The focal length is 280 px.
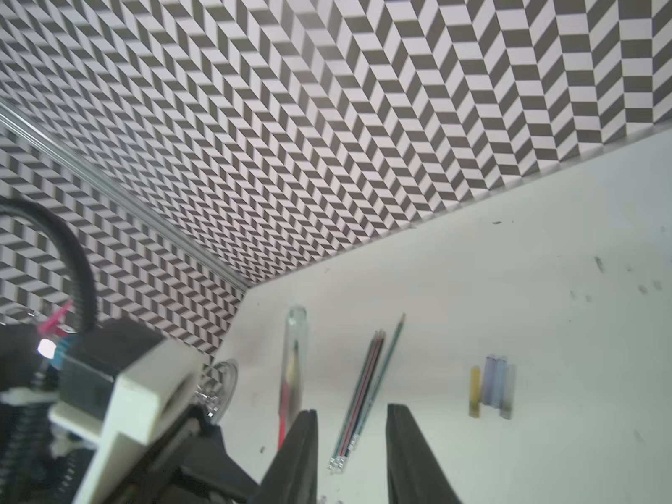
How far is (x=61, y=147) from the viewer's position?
0.59 m

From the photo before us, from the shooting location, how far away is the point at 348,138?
456 mm

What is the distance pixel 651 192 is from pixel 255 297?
738 millimetres

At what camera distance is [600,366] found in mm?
249

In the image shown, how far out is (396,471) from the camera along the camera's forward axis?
64mm

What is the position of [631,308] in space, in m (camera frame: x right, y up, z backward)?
(0.277, -0.049, -0.262)

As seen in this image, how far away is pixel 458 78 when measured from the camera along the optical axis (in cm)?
36.9

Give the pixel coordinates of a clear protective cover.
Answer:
(295, 336)

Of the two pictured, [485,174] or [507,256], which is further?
[485,174]

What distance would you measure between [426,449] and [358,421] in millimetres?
334

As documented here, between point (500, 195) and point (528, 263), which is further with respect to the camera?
point (500, 195)

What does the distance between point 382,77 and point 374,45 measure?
0.120 feet

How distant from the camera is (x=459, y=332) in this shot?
0.35 m

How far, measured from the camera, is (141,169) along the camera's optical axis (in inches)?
23.95

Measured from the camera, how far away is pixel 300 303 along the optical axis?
1.994 ft

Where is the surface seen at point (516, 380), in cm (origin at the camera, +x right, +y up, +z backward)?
(18.3, -12.2, -28.1)

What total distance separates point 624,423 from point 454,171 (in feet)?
1.13

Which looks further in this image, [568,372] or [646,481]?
[568,372]
